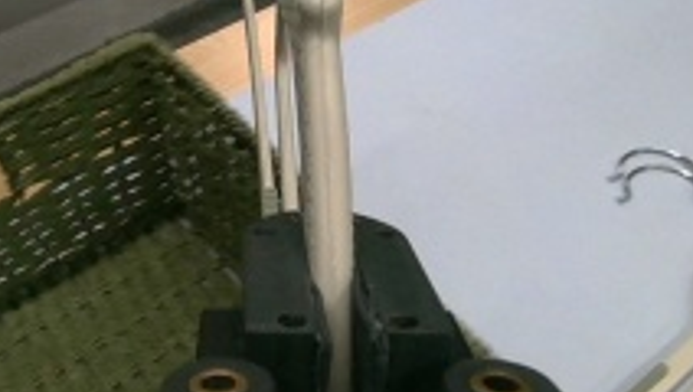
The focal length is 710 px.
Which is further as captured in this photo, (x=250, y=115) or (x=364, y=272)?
(x=250, y=115)

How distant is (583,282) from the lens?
1.313ft

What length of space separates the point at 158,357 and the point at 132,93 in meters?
0.134

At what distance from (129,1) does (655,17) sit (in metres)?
1.340

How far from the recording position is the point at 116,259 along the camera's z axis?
1.261ft

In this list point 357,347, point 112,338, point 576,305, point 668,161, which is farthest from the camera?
point 668,161

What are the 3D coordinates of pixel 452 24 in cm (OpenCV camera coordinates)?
(7.7, -12.9, 55.9)

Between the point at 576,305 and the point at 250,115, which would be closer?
the point at 576,305

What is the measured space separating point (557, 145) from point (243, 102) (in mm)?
207

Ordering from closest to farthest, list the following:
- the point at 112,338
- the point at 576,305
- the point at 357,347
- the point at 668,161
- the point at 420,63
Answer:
1. the point at 357,347
2. the point at 112,338
3. the point at 576,305
4. the point at 668,161
5. the point at 420,63

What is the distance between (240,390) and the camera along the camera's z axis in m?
0.069

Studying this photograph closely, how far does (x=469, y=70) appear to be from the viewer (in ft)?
1.716

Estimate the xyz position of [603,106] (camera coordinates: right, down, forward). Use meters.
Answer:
(0.167, -0.059, 0.503)

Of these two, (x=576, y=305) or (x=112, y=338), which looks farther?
(x=576, y=305)

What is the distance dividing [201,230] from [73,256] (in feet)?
0.240

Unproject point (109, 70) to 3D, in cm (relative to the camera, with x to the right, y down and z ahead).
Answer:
(-11.4, -6.1, 33.1)

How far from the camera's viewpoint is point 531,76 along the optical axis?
520mm

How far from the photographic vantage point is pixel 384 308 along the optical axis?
0.277ft

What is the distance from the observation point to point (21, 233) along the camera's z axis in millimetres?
345

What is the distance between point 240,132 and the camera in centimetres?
30.0

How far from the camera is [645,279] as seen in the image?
0.405m

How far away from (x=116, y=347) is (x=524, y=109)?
1.009 feet
